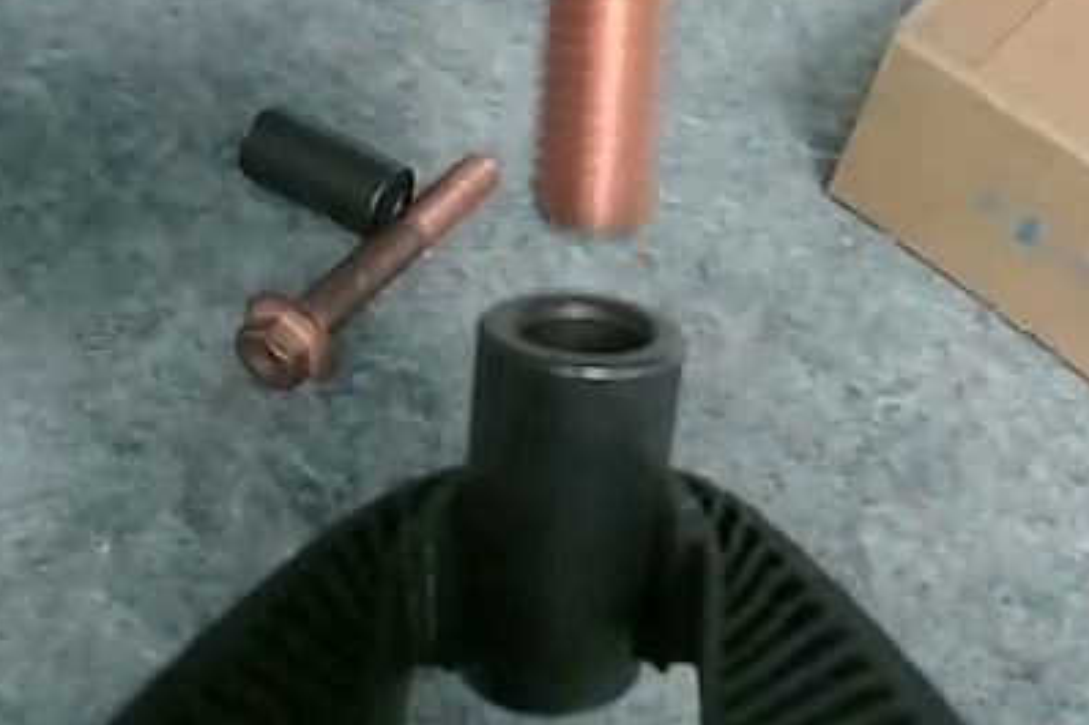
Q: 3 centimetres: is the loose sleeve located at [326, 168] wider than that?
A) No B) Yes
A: A) No
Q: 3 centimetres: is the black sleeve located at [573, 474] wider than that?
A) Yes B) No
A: B) No
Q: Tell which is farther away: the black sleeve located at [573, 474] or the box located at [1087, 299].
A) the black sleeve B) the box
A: B) the box
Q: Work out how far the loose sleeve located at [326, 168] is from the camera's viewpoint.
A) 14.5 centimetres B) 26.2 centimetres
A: B) 26.2 centimetres
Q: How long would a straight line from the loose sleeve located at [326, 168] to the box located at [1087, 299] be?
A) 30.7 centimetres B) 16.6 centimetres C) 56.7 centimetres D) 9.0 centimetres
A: B) 16.6 centimetres
